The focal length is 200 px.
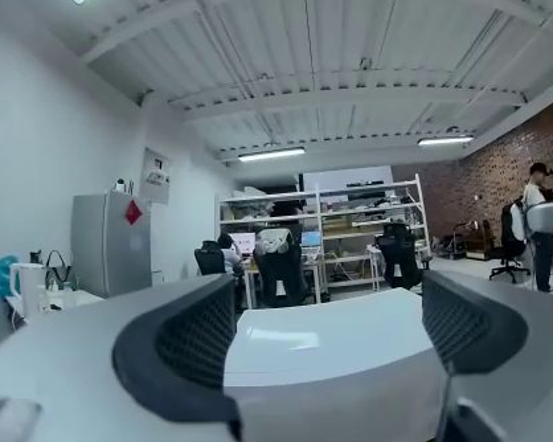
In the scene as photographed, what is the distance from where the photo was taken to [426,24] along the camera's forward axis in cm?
103.4

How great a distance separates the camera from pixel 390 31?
126.8 centimetres

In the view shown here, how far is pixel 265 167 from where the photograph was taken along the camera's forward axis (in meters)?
4.693

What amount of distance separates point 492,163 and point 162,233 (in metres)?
6.445

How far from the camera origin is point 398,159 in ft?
12.881

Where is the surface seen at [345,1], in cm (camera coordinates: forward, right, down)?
(107.8, 49.6, -199.5)

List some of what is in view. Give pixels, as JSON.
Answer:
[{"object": "microwave", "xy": [324, 372]}]

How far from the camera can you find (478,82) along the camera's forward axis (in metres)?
1.558

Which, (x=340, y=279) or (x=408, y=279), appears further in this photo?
(x=340, y=279)

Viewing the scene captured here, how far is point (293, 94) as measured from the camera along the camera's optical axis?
2544 millimetres

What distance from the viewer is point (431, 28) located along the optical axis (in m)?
1.056

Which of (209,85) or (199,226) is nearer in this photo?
(209,85)

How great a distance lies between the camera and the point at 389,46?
58.35 inches

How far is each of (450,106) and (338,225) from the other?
3.236 m

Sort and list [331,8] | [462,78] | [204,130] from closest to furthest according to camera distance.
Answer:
[331,8], [462,78], [204,130]

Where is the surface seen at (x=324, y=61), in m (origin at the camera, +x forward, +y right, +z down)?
(1.899, 0.491, -1.937)

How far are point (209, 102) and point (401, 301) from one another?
3.408m

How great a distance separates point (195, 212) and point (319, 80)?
3.004 meters
